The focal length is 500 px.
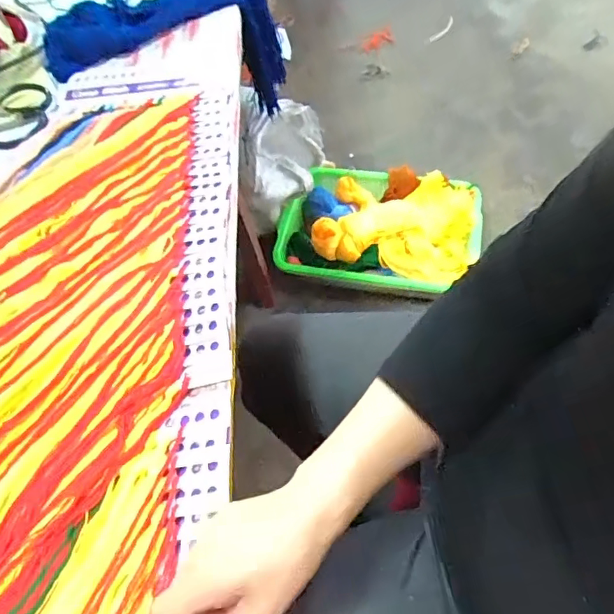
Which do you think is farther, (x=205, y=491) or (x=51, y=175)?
(x=51, y=175)

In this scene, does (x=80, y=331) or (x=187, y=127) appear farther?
(x=187, y=127)

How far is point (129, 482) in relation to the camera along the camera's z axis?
41.4 cm

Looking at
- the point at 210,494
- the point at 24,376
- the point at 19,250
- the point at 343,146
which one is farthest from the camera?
the point at 343,146

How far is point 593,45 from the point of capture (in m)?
1.693

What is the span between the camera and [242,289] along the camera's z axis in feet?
4.035

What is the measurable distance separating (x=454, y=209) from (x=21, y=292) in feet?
3.121

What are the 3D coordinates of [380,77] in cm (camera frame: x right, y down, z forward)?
(25.5, -79.3, 169.3)

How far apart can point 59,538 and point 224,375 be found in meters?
0.175

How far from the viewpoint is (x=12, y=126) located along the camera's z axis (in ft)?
2.242

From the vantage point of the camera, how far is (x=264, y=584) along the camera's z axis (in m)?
0.322

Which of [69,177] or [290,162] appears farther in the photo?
[290,162]

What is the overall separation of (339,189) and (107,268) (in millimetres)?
833

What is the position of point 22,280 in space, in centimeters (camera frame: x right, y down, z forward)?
(-28.2, -2.7, 50.8)

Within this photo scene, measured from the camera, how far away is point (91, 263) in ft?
1.698

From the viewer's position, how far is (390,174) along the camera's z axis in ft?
4.087

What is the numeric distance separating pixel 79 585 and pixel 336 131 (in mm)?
1299

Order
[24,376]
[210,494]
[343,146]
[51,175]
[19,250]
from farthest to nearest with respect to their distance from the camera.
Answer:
[343,146] → [51,175] → [19,250] → [24,376] → [210,494]

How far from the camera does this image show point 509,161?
4.866 feet

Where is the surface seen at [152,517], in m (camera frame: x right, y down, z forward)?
(-0.121, 0.165, 0.403)

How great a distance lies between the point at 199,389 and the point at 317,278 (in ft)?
2.420

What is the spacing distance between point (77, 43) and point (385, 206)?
0.702 metres

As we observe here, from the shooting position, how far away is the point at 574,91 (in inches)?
59.88
